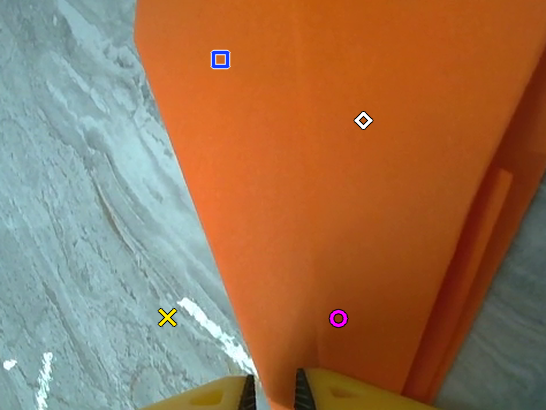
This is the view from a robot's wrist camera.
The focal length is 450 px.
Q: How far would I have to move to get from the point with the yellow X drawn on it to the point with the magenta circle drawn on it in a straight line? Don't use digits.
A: Six centimetres.
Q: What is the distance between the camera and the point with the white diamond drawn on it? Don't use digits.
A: Eight centimetres.
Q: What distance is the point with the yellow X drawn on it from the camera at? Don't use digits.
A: Twelve centimetres.
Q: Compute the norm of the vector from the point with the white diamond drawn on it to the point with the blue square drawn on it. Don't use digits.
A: Four centimetres.
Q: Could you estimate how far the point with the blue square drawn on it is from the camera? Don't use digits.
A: Nine centimetres.
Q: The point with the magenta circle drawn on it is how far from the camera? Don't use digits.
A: Eight centimetres.
